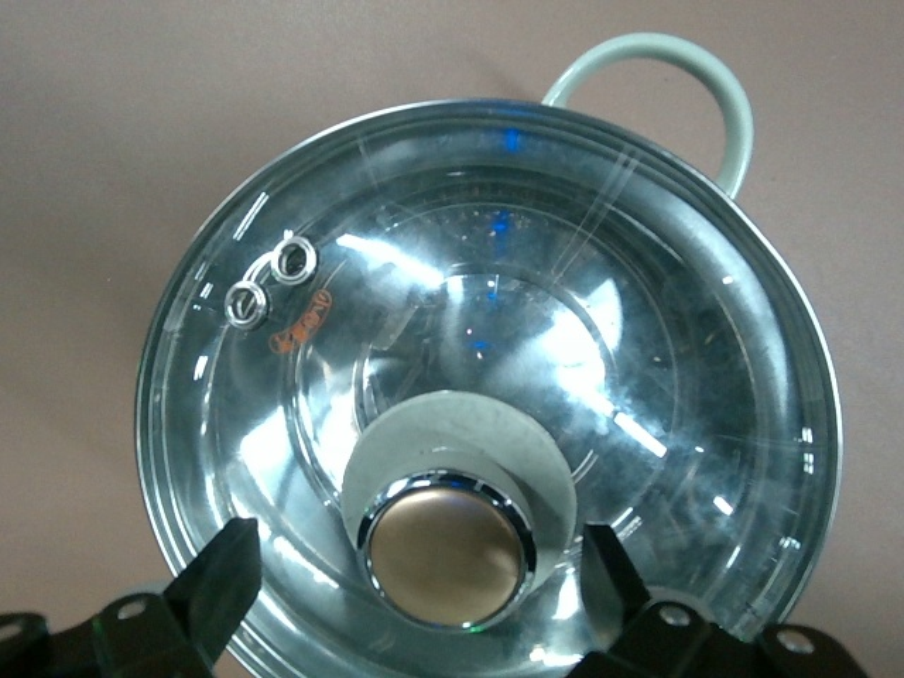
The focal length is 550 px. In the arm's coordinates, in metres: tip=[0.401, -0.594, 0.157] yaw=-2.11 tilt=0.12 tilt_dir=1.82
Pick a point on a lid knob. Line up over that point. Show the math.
Lid knob: at (445, 548)
Going straight down, the gripper lands at: (422, 552)
Error right in the picture ≈ 0.011 m
Error up in the picture ≈ 0.021 m
Picture right, in the arm's axes = (cos(yaw), sin(yaw)) = (cos(-2.11), sin(-2.11)) = (-0.513, -0.858)
Picture up, in the arm's axes = (-sin(yaw), cos(yaw)) = (0.858, -0.513)
Move = error right × picture right + error up × picture up = 0.011 × (-0.513, -0.858) + 0.021 × (0.858, -0.513) = (0.012, -0.020) m
Goal = tip + move = (0.401, -0.594) + (0.012, -0.020) = (0.413, -0.614) m
Length of the move = √(0.012² + (-0.020)²) = 0.023 m
Lined up already (within 0.02 m)? 0.023 ≥ 0.02, so no
